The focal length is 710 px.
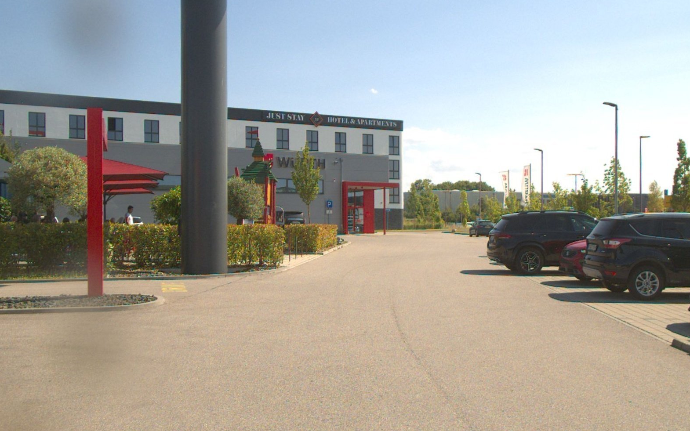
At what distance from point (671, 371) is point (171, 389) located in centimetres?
509

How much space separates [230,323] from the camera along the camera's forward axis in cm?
1034

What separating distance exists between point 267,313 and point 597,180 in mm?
38387

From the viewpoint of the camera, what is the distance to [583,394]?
6.41m

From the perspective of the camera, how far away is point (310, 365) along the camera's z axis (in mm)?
7468

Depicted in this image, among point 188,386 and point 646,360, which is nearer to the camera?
point 188,386

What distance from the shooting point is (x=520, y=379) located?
277 inches

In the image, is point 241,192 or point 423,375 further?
point 241,192

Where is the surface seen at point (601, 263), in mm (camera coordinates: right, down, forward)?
(5339, 958, 14711)

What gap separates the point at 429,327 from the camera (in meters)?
10.3

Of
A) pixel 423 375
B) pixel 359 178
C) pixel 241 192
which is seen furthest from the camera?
pixel 359 178

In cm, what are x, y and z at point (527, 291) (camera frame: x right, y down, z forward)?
(399, 159, 1550)

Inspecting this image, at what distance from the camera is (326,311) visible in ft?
38.8

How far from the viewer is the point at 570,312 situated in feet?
39.8

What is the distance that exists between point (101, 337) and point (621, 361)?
634 cm

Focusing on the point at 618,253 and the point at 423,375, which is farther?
the point at 618,253

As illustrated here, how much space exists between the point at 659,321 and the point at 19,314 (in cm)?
1007

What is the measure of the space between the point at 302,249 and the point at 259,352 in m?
21.1

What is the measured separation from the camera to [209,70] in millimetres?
18489

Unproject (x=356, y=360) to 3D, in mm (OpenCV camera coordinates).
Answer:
(128, 1522, 7795)

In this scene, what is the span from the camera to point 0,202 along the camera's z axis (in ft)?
89.1

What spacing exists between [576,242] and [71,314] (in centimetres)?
1219

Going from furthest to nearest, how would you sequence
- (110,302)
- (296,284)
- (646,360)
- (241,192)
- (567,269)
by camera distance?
(241,192) → (567,269) → (296,284) → (110,302) → (646,360)
